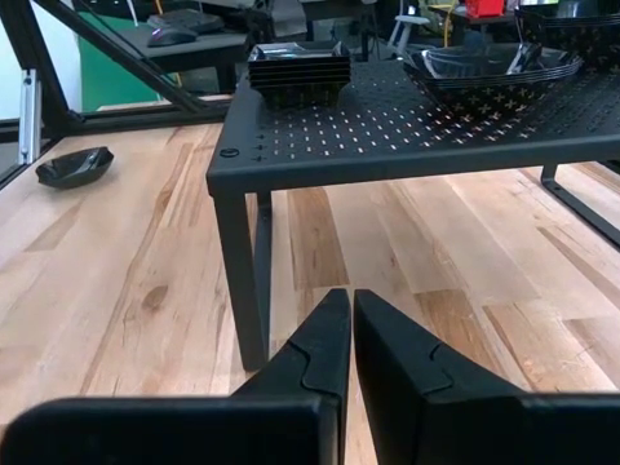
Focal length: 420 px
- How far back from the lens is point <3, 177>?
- 57.7 cm.
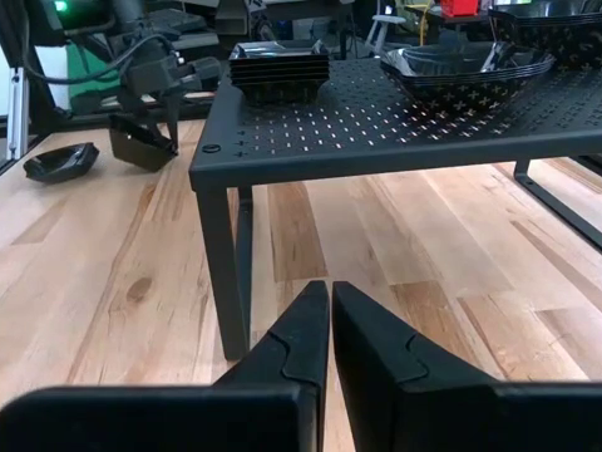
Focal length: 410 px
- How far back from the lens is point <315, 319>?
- 8.0 cm.
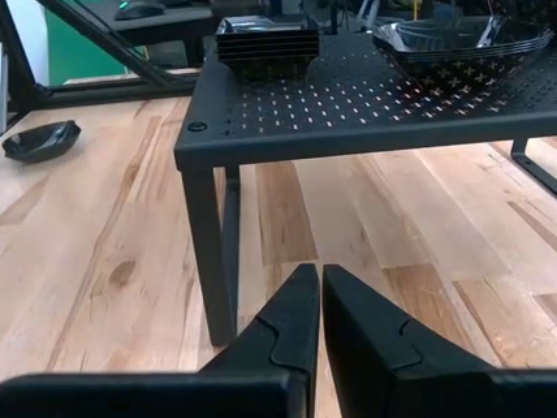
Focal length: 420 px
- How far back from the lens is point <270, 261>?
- 33.7 cm.
